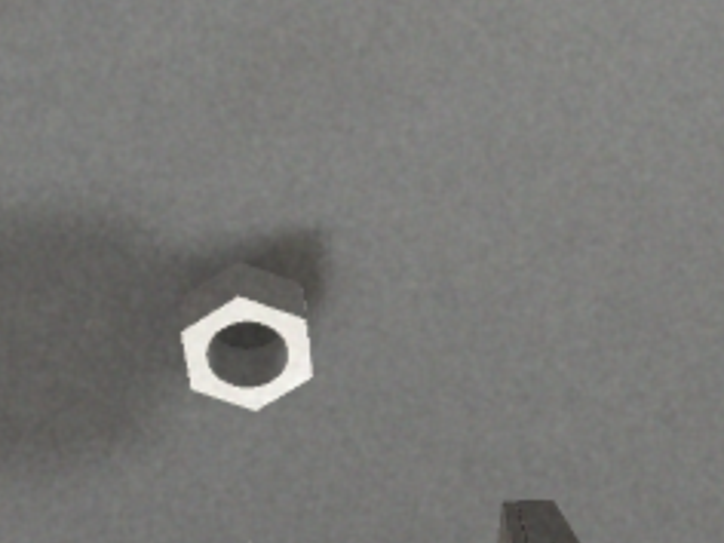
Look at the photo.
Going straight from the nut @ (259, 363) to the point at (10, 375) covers 35 mm.
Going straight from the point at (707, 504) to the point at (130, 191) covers 99 mm.
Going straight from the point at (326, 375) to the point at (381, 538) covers 32 mm.
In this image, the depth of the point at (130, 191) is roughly 161 mm.
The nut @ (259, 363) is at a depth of 174 mm.
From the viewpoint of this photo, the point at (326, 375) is 180 mm away.
